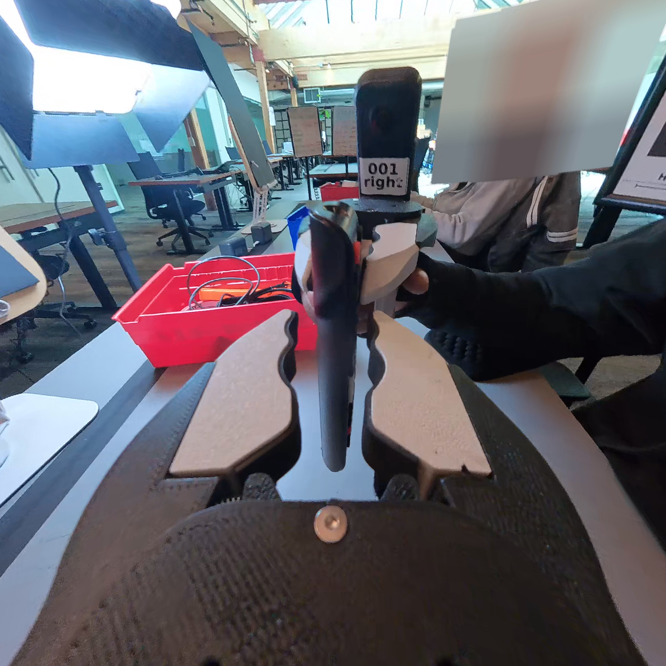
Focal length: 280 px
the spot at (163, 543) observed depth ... 4.7 centimetres
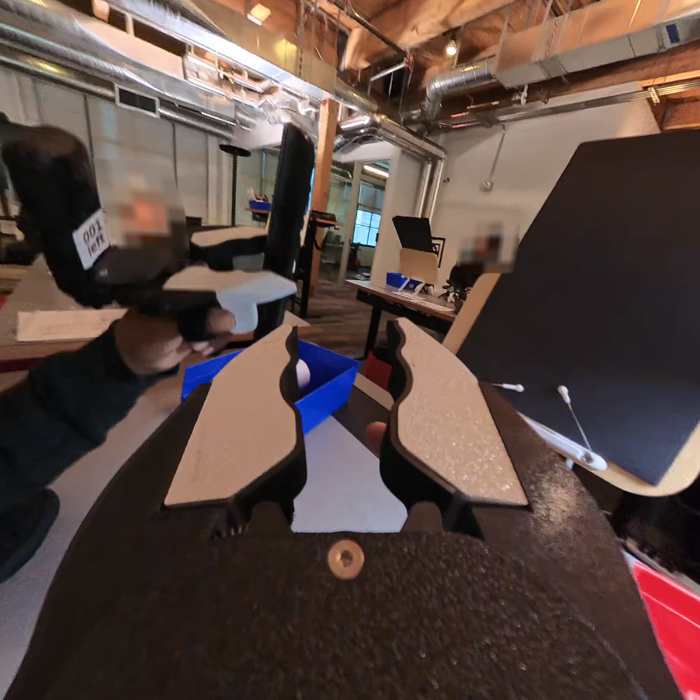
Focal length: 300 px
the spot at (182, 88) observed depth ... 462.5 centimetres
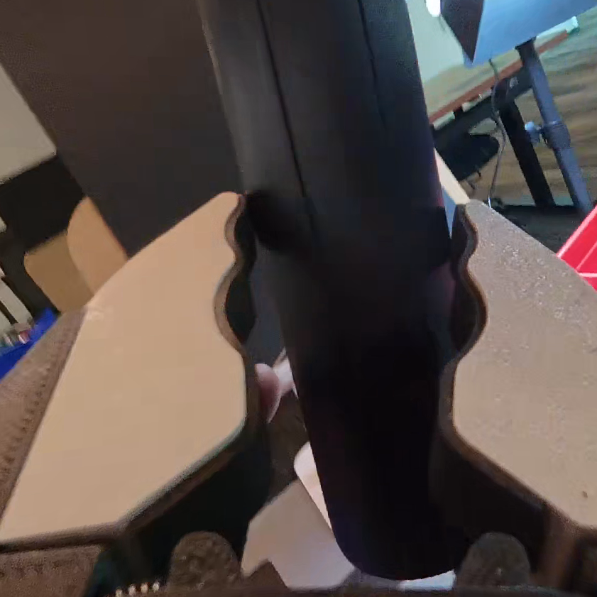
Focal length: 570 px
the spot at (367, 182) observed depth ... 11.4 centimetres
